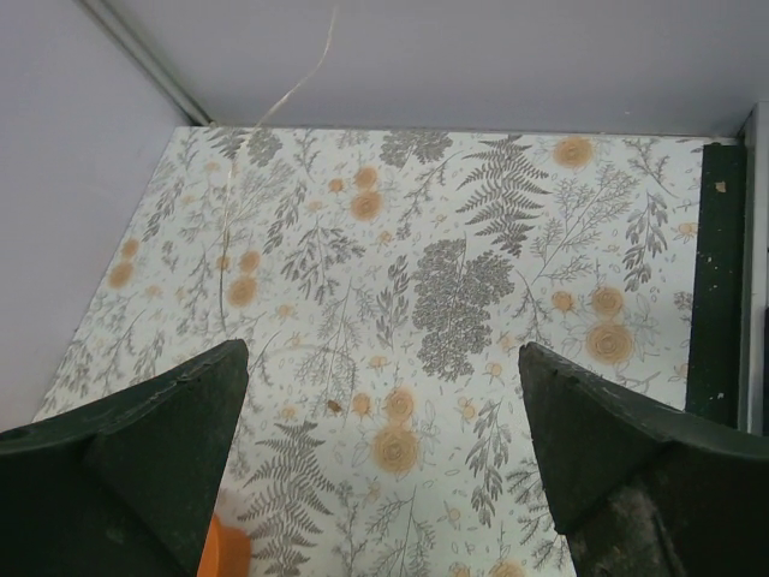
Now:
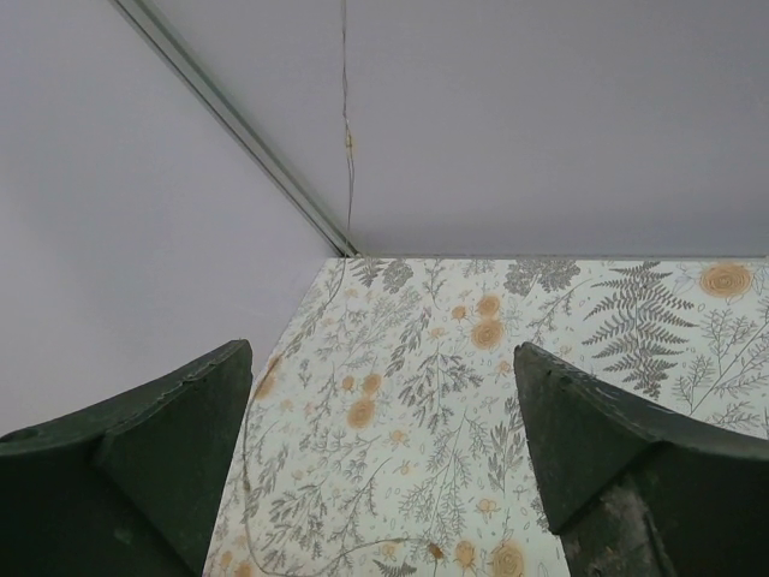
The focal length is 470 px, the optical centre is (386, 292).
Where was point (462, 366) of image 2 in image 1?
[343, 238]
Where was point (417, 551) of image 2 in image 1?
[316, 409]
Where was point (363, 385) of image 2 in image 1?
[240, 264]
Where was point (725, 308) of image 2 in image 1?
[572, 177]
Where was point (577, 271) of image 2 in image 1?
[449, 142]
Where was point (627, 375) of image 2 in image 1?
[495, 238]
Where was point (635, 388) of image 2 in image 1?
[501, 249]
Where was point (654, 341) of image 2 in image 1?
[516, 208]
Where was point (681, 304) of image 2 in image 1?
[539, 174]
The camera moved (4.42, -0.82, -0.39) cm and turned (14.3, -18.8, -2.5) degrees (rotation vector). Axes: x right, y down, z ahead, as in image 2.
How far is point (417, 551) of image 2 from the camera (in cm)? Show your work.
Match in image 1: (316, 409)
Lens distortion: small
With the camera's turn undone = (316, 409) rotated by (-14.3, 18.8, 2.5) degrees = (465, 546)
Shift in x = 465 - 417 = 48 px
Pixels from centre = 465 - 386 = 79 px
Depth = (focal length * move right - pixels from centre * move ahead) / shift = (470 * 4.42 - 79 * (-0.39)) / 48 = (2077.4 - (-30.81)) / 48 = 2108.21 / 48 = 43.9 cm
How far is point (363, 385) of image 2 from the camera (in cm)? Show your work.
Match in image 1: (240, 264)
Lens distortion: small
With the camera's turn undone = (240, 264) rotated by (-14.3, 18.8, 2.5) degrees = (397, 379)
Shift in x = 397 - 363 = 34 px
Pixels from centre = 397 - 386 = 11 px
Depth = (focal length * move right - pixels from centre * move ahead) / shift = (470 * 4.42 - 11 * (-0.39)) / 34 = (2077.4 - (-4.29)) / 34 = 2081.69 / 34 = 61.2 cm
